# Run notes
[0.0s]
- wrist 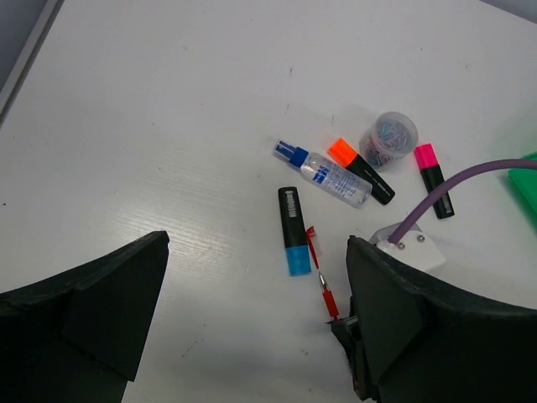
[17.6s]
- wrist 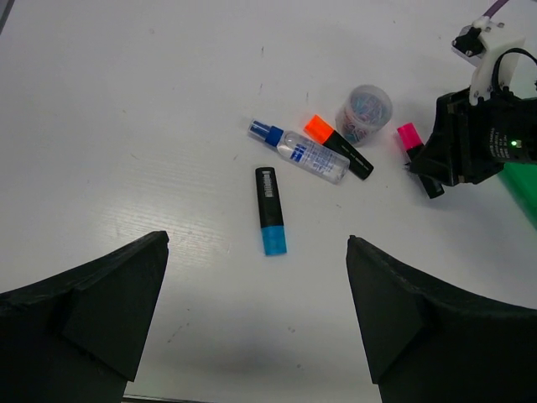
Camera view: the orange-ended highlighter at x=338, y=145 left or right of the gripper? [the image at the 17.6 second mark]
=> right
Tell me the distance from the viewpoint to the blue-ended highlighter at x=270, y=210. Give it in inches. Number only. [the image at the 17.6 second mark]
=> 15.0
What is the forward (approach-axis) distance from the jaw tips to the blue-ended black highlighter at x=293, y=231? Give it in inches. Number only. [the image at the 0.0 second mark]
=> 5.4
